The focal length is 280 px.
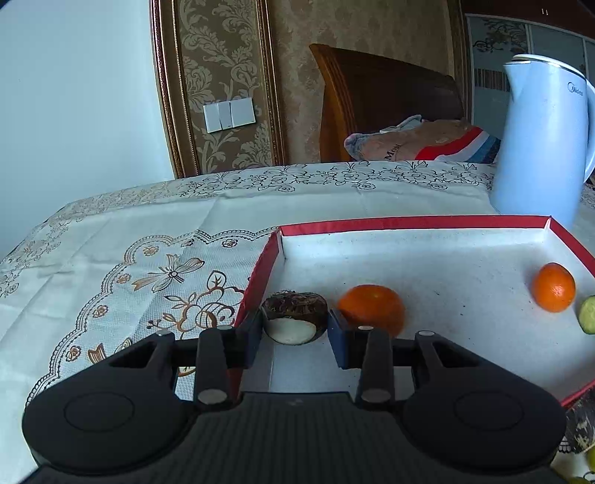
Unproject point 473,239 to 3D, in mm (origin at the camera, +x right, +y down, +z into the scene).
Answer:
(180, -8, 238)

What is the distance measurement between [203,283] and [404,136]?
3.483 feet

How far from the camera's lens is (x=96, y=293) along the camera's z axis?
0.781ft

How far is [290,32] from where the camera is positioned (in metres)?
0.857

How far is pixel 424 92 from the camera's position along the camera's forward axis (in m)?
1.448

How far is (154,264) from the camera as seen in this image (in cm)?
27.8

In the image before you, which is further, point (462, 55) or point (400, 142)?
point (462, 55)

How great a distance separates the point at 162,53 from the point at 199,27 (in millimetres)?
149

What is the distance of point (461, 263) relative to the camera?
224 mm

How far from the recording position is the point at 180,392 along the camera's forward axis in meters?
0.143

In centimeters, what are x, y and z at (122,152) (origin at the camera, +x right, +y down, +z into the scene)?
(-50.6, -28.1, 67.8)

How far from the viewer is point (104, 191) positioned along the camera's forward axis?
69.7 cm

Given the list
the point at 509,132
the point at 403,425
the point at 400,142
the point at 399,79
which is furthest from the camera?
the point at 399,79

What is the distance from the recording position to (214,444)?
43 mm

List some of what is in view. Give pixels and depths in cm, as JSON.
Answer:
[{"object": "orange", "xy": [372, 307], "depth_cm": 15.7}, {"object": "brown cut fruit", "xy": [294, 317], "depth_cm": 14.1}, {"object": "tray", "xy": [409, 222], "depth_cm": 24.0}]

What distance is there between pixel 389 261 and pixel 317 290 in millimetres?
72

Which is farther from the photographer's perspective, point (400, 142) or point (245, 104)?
point (400, 142)

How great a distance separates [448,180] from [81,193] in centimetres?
95.6
